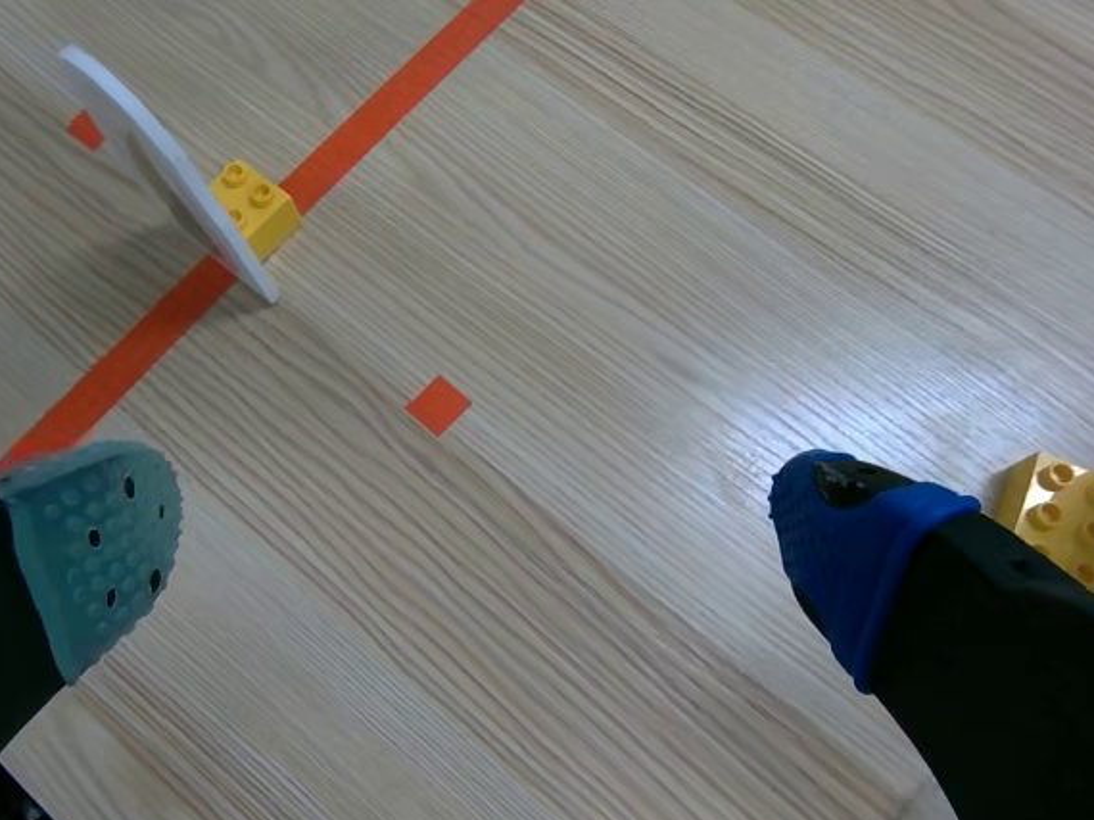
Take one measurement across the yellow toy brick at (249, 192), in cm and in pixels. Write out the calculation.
Actual span ≈ 3.8 cm
Opposite edges: (229, 164), (283, 241)
Apparent span = √((283 - 229)² + (241 - 164)²) = 94 px
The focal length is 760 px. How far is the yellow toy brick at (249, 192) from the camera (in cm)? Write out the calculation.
Depth = focal length · actual span / apparent span = 760 · 3.8 / 94 = 30.7 cm
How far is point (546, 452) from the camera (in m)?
0.303
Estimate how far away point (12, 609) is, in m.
0.084
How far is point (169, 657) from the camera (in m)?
0.286
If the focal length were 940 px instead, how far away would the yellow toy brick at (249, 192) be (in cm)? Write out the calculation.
Depth = focal length · actual span / apparent span = 940 · 3.8 / 94 = 38.0 cm
